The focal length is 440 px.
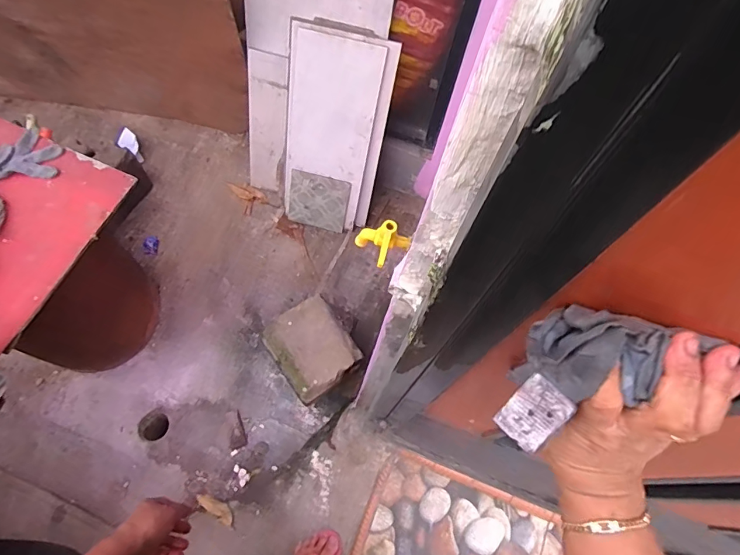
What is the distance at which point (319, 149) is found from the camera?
4.190ft

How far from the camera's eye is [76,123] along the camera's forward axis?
1.44m

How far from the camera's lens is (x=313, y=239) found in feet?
4.63

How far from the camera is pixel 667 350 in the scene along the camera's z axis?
0.869ft

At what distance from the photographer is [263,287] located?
4.339 feet

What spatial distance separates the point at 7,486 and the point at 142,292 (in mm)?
537

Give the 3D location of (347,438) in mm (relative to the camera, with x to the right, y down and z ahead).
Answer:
(-59, 405, 1111)

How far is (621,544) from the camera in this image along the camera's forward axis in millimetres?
312

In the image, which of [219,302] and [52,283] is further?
[219,302]

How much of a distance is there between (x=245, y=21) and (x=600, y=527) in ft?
4.21

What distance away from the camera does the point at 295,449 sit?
116.8 cm

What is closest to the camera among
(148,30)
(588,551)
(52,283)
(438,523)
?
(588,551)

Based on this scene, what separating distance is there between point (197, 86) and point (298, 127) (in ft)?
1.58

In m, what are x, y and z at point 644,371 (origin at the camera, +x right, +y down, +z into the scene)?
(0.160, 0.055, 0.270)

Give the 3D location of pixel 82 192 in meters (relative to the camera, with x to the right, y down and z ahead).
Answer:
(-0.535, -0.158, 0.787)

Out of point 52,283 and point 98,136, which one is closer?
point 52,283

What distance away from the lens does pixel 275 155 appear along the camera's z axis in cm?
136.5

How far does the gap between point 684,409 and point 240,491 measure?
3.580ft

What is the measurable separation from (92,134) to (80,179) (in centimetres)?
75.6

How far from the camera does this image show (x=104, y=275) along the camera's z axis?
907 mm

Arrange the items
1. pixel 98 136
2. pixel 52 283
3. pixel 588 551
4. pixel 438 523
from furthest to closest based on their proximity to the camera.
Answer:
pixel 98 136
pixel 438 523
pixel 52 283
pixel 588 551

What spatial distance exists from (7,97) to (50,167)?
88.6 cm

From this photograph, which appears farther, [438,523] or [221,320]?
[221,320]
